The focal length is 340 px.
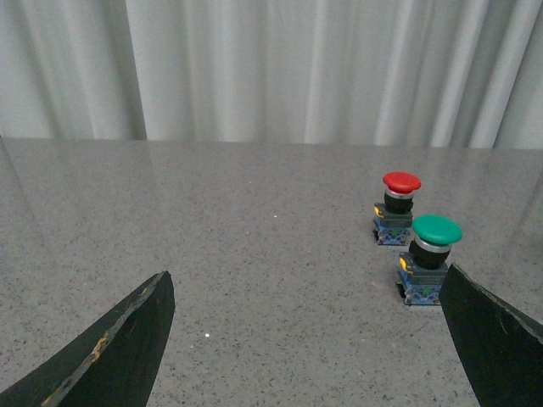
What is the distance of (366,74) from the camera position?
626 mm

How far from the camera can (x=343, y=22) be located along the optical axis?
58.2 cm

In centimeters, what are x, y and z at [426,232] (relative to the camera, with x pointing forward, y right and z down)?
(26.6, 12.2, 1.9)

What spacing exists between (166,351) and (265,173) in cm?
34.8

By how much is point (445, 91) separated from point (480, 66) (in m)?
0.076

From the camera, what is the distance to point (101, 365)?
64mm

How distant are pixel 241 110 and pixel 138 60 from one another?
20.2 centimetres

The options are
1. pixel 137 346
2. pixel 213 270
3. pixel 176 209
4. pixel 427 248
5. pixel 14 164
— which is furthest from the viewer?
pixel 14 164

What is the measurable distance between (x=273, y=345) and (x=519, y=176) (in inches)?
20.86

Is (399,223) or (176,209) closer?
(399,223)

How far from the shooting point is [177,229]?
1.325ft

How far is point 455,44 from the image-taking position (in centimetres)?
58.7

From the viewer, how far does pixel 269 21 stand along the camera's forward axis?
58.9 centimetres

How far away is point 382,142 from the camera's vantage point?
676 mm

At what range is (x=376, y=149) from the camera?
0.669 metres

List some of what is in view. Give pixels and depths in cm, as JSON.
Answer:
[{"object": "red-capped switch", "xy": [401, 181], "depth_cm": 35.1}, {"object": "green-capped switch", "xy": [436, 229], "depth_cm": 26.8}]

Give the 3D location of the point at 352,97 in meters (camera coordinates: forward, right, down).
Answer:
(0.649, 0.156, -0.212)

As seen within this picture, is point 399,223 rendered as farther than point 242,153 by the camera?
No
